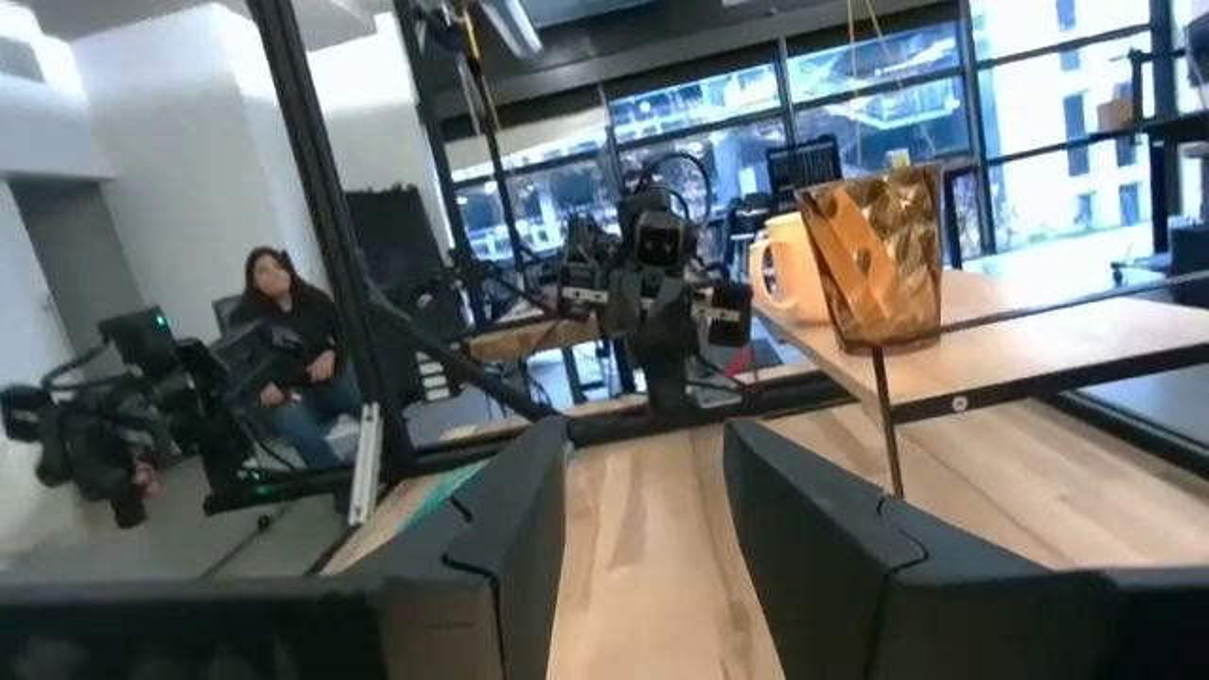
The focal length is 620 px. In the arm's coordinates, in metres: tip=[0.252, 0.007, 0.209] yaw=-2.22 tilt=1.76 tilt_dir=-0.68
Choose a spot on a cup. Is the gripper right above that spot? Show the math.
Cup: at (871, 216)
Spot straight below the gripper: below the picture
Error right in the picture ≈ 0.161 m
Error up in the picture ≈ 0.283 m
Picture right, in the arm's axes = (cos(yaw), sin(yaw)) = (cos(-2.22), sin(-2.22)) = (-0.605, -0.797)
Picture up, in the arm's axes = (-sin(yaw), cos(yaw)) = (0.797, -0.605)
Move = error right × picture right + error up × picture up = 0.161 × (-0.605, -0.797) + 0.283 × (0.797, -0.605) = (0.128, -0.300) m
New position = tip + move = (0.252, 0.007) + (0.128, -0.300) = (0.380, -0.293) m
Length of the move = √(0.128² + (-0.300)²) = 0.326 m
Lined up (within 0.02 m)? 0.326 ≥ 0.02, so no
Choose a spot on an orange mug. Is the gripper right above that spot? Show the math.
Orange mug: at (800, 301)
Spot straight below the gripper: below the picture
Error right in the picture ≈ 0.143 m
Error up in the picture ≈ 0.400 m
Picture right, in the arm's axes = (cos(yaw), sin(yaw)) = (cos(-2.22), sin(-2.22)) = (-0.605, -0.797)
Picture up, in the arm's axes = (-sin(yaw), cos(yaw)) = (0.797, -0.605)
Move = error right × picture right + error up × picture up = 0.143 × (-0.605, -0.797) + 0.400 × (0.797, -0.605) = (0.232, -0.356) m
New position = tip + move = (0.252, 0.007) + (0.232, -0.356) = (0.484, -0.349) m
Length of the move = √(0.232² + (-0.356)²) = 0.425 m
Lined up (within 0.02 m)? 0.425 ≥ 0.02, so no
